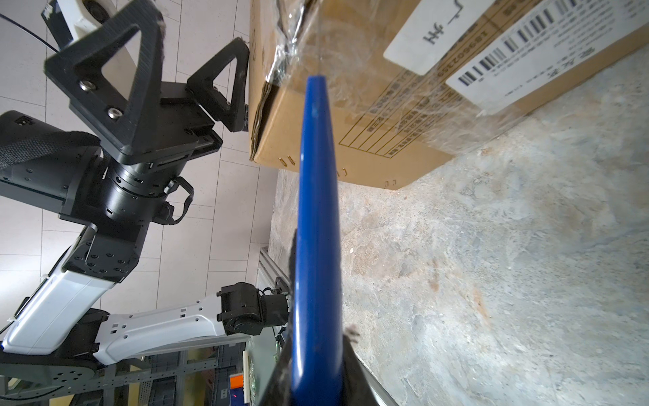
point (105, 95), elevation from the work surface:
10.9 inches
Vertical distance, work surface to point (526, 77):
2.2 inches
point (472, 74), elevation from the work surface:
3.4 inches
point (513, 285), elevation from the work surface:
0.0 inches
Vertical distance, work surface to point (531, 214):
0.0 inches
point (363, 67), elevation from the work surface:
5.8 inches
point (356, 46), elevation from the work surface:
6.2 inches
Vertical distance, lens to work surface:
8.6 inches
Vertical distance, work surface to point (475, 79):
3.2 inches
